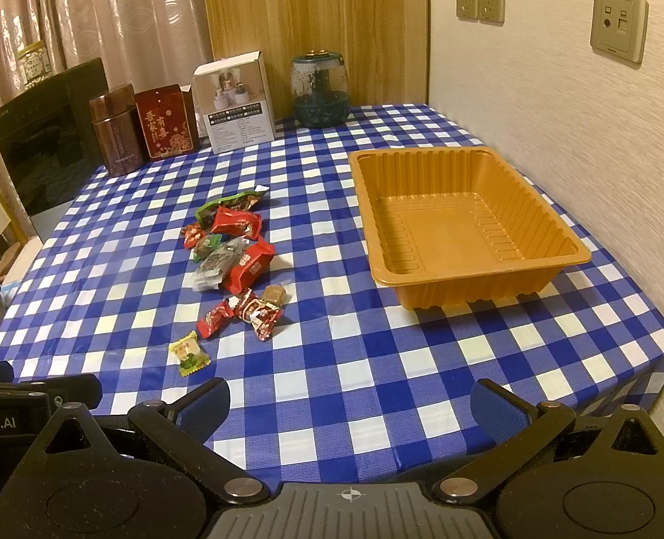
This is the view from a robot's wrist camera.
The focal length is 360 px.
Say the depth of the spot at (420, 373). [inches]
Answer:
Estimated at 11.4 in.
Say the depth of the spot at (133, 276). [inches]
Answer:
Estimated at 17.0 in.
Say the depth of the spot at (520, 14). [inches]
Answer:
Estimated at 16.6 in.
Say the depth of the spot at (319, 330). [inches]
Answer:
Estimated at 13.2 in.
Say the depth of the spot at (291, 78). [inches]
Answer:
Estimated at 27.9 in.
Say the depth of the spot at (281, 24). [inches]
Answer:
Estimated at 26.8 in.
